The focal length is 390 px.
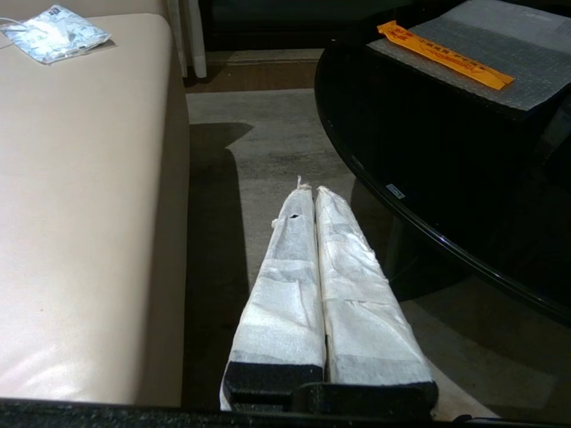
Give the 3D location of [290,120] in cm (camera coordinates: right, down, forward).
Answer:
(1.6, -31.8, 132.2)

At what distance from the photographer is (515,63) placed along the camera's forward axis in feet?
2.310

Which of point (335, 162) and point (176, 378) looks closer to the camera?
point (176, 378)

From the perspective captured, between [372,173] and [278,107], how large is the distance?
95.7 centimetres

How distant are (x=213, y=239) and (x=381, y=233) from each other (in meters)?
0.426

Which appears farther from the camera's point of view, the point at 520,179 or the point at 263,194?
the point at 263,194

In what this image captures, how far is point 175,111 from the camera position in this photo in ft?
2.221

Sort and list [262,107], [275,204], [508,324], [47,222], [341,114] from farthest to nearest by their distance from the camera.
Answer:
1. [262,107]
2. [275,204]
3. [508,324]
4. [341,114]
5. [47,222]

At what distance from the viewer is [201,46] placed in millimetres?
1414

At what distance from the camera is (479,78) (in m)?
0.647

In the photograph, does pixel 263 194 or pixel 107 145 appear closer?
pixel 107 145

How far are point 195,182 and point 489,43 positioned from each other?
0.774m

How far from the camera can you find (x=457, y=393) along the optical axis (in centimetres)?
72.3

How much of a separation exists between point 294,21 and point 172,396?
1536 millimetres

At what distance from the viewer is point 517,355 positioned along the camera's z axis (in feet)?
2.554

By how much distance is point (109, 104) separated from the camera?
552 millimetres

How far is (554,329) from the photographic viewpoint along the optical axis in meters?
0.821

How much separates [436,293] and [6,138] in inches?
33.29

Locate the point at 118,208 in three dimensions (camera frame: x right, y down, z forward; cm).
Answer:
(-18.7, -0.5, 42.5)

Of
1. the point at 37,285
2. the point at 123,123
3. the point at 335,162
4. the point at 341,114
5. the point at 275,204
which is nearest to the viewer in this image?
the point at 37,285

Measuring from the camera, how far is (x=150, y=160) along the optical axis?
1.609 feet

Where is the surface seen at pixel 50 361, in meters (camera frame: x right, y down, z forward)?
(-0.196, 0.123, 0.311)

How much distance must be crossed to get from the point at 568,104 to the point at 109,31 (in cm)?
80.1
